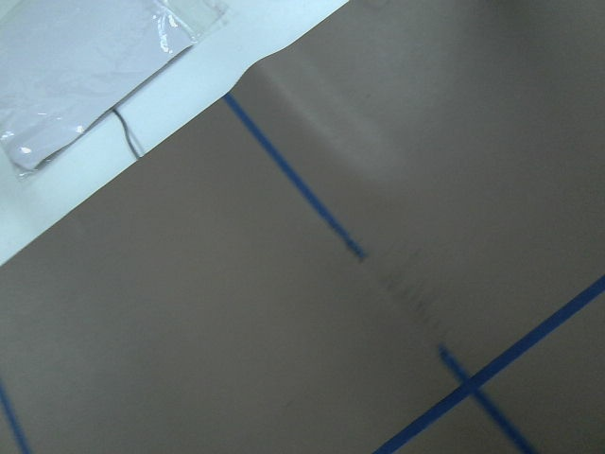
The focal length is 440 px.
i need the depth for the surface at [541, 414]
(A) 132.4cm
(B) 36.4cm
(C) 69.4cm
(B)
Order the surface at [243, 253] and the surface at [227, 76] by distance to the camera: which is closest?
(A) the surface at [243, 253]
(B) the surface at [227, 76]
(A)
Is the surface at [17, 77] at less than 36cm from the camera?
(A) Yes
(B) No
(B)
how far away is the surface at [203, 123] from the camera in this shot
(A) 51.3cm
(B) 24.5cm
(A)
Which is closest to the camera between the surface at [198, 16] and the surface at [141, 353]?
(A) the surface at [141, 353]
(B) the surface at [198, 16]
(A)
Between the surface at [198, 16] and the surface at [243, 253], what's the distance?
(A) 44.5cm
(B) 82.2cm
(A)
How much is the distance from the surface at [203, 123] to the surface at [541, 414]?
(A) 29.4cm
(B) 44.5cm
(B)
